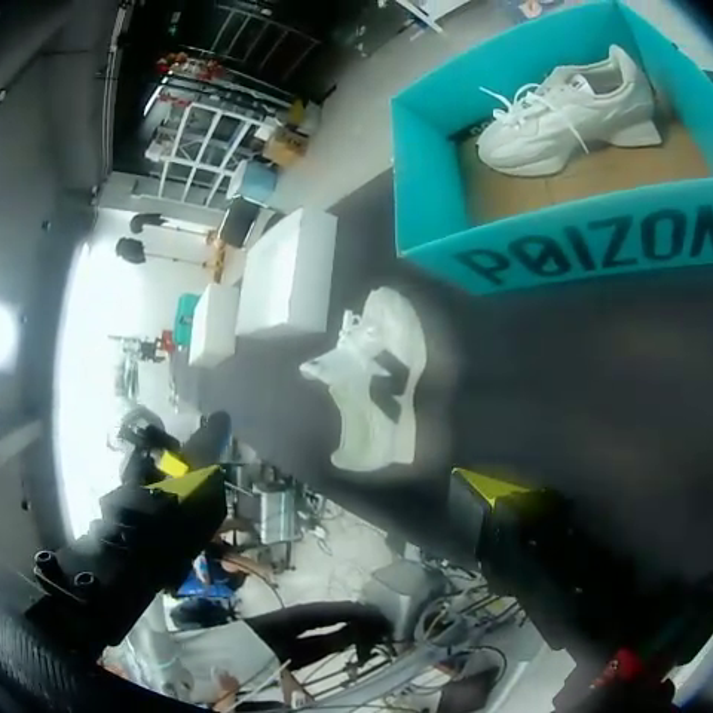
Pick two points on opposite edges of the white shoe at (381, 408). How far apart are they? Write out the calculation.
Physical span ≈ 24.6 cm
Opposite edges: (349, 313), (400, 462)
Span in pixels = √((400 - 349)² + (462 - 313)²) = 157 px
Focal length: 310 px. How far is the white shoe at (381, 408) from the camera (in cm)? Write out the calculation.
Depth = focal length × physical span / span in pixels = 310 × 24.6 / 157 = 48.6 cm
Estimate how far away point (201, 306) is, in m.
1.352
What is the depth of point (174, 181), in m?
3.975
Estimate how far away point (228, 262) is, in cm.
435.4
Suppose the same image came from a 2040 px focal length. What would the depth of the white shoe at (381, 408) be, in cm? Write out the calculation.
Depth = focal length × physical span / span in pixels = 2040 × 24.6 / 157 = 319.6 cm
